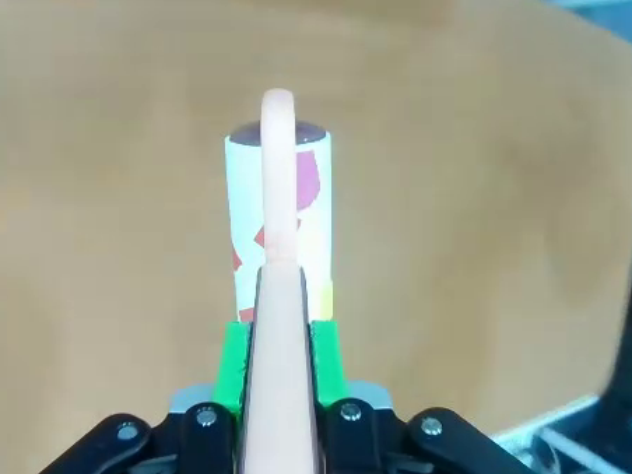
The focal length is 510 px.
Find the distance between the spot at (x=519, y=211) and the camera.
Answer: 59.1 cm
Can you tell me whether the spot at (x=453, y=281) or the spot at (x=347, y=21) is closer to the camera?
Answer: the spot at (x=347, y=21)
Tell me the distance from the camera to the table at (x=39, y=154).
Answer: 34.7 cm
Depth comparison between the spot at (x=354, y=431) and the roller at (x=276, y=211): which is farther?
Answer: the roller at (x=276, y=211)
